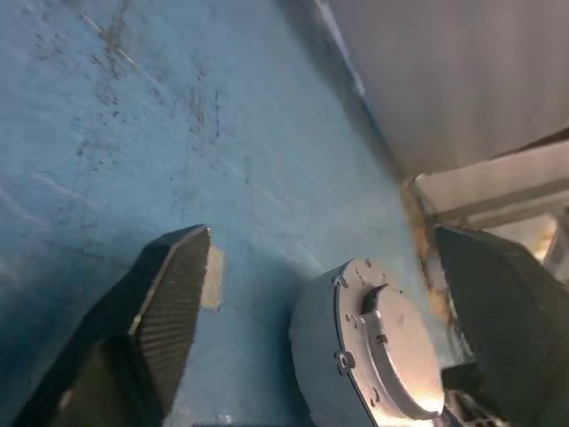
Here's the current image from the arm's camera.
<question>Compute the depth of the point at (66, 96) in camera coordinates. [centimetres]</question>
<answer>10.4</answer>
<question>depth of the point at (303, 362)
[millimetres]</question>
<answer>144</answer>
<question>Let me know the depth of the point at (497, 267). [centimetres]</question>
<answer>7.3</answer>
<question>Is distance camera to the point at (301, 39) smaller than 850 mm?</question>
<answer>Yes.</answer>
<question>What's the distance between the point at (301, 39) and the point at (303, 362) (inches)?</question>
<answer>12.7</answer>
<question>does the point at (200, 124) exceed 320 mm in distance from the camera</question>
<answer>No.</answer>
